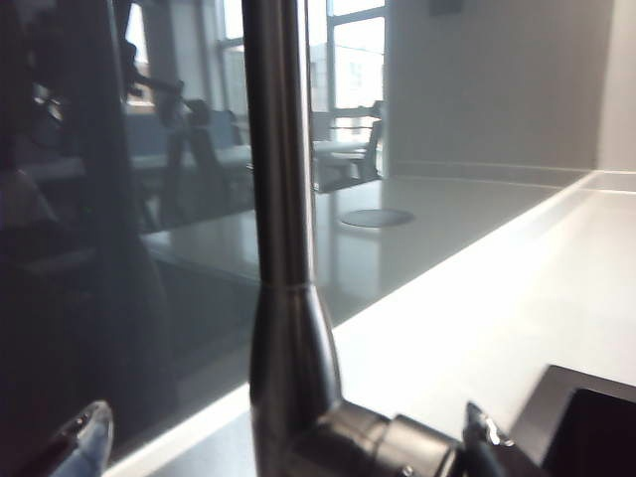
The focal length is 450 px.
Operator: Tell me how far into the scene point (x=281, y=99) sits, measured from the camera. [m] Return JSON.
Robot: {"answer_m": 0.161}
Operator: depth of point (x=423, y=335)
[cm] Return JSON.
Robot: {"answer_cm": 43.8}
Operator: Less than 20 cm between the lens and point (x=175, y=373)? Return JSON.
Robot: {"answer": false}
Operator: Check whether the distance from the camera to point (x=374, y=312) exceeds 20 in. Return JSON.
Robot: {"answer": false}
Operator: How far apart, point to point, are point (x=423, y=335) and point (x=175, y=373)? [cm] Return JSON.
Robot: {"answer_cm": 25.5}
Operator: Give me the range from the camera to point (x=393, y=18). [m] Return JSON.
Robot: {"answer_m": 0.394}
